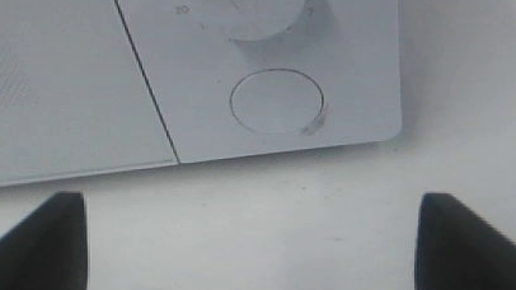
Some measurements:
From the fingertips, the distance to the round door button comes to 4.8 in.
